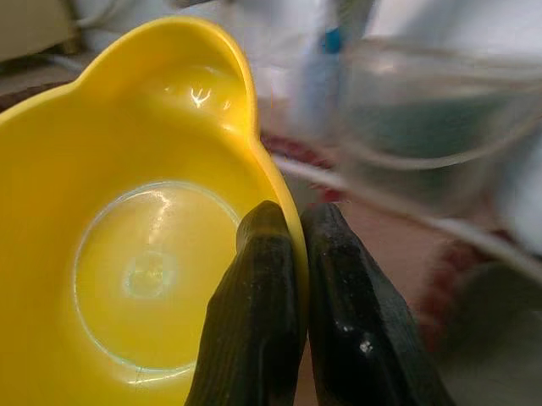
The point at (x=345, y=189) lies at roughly 25.0cm from the camera.
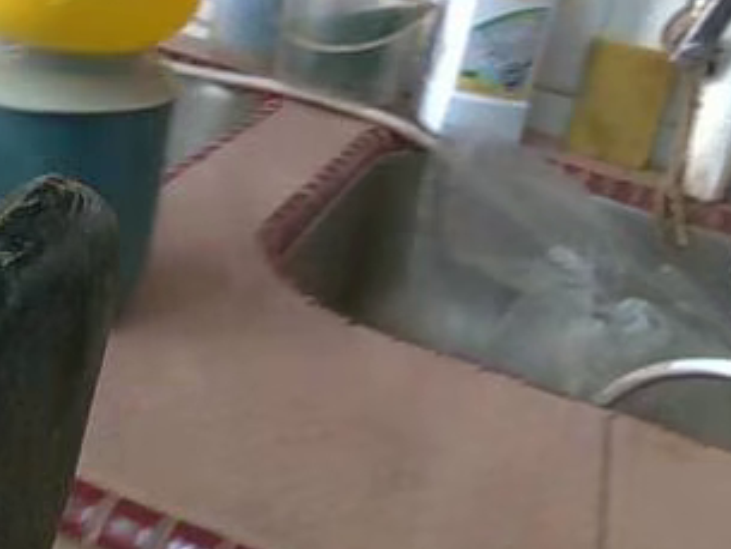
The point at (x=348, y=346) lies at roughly 41.8cm from the camera.
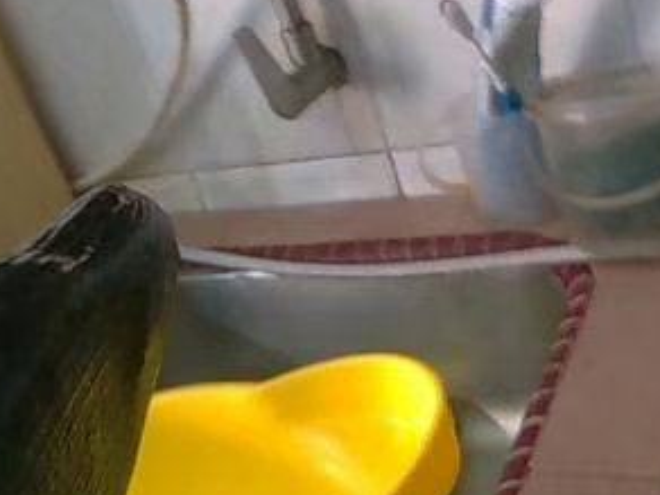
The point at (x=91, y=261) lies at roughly 8.3cm from the camera.
